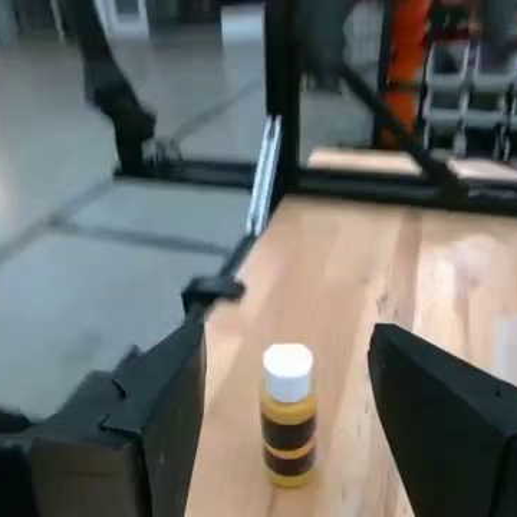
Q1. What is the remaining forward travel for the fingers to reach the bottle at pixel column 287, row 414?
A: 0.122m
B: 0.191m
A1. A: 0.122m

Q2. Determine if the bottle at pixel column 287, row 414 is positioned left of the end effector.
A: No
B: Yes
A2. A: No

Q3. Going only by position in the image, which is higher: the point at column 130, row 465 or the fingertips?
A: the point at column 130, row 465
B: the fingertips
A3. B: the fingertips

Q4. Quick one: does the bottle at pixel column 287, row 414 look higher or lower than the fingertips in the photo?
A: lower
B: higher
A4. A: lower

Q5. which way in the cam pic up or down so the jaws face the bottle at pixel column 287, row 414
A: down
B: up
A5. A: down

